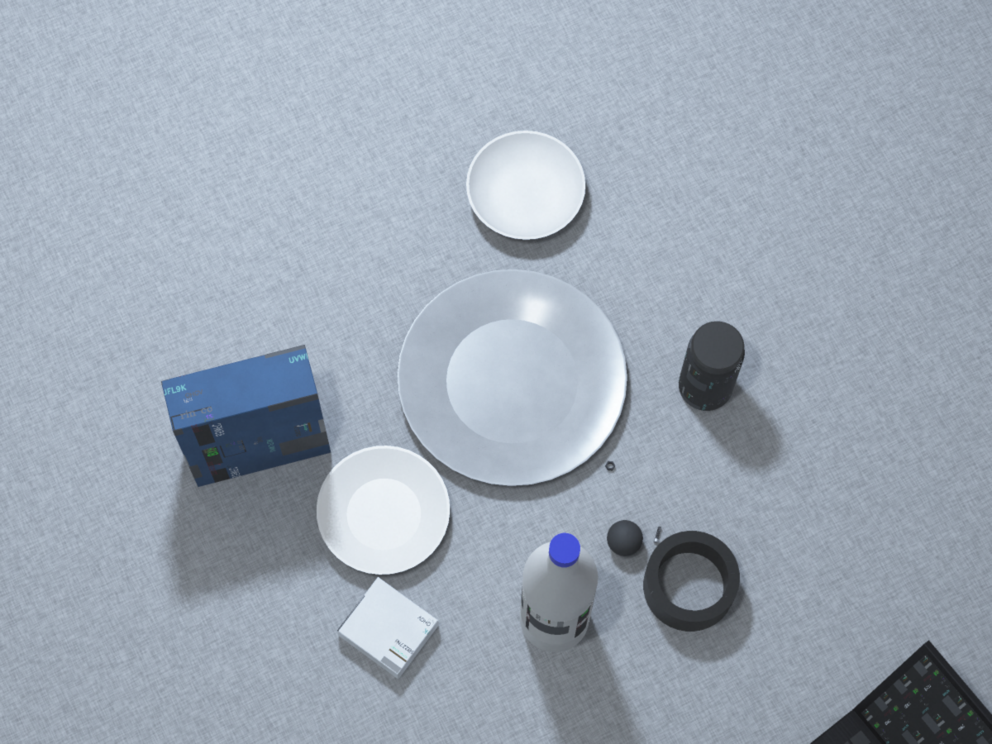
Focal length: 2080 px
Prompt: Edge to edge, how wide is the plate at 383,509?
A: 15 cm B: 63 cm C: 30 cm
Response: A

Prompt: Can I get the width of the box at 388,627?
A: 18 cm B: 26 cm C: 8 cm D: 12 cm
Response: C

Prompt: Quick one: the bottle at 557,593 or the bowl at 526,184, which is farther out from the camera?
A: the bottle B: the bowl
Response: B

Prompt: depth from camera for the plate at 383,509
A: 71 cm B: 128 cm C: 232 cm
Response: C

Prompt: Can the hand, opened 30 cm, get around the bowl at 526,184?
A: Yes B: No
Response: A

